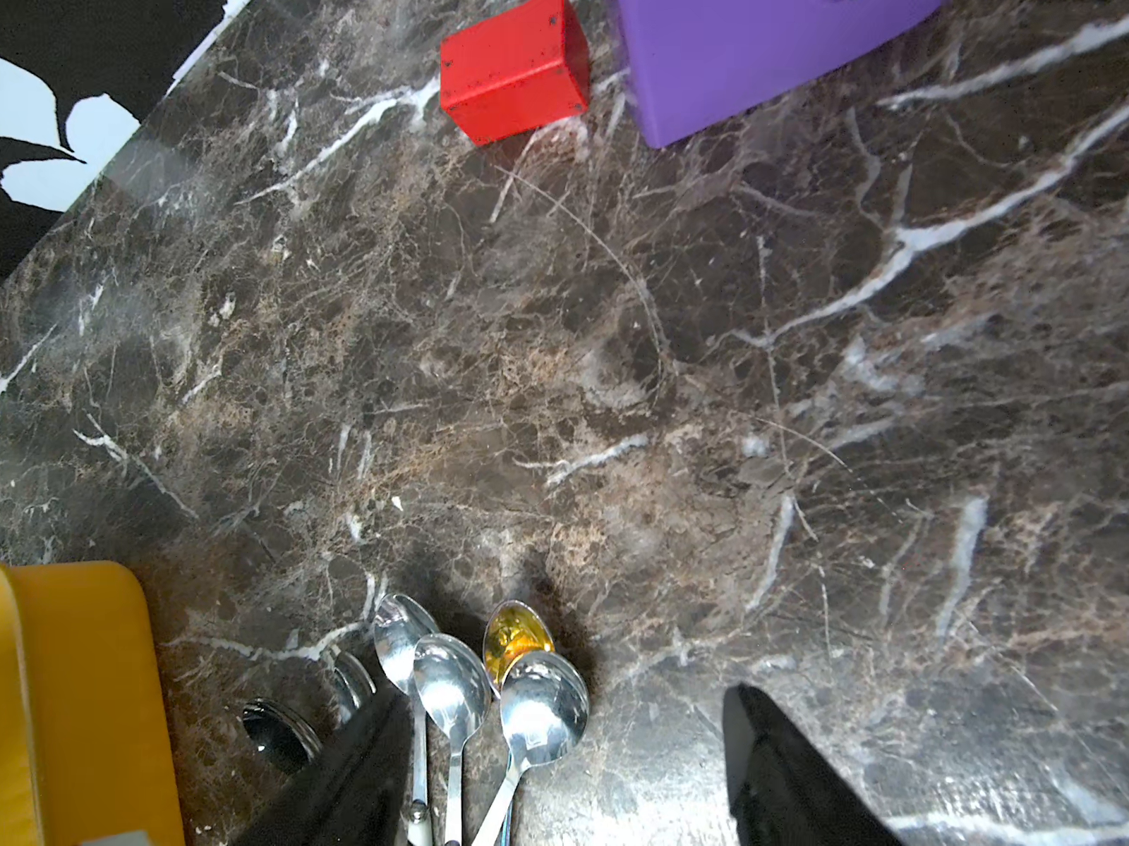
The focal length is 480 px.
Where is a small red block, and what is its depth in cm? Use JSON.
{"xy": [514, 68], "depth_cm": 19.0}
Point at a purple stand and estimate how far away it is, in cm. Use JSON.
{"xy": [734, 58], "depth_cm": 15.9}
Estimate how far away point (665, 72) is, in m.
0.160
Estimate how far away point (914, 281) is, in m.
0.159
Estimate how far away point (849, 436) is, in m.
0.164
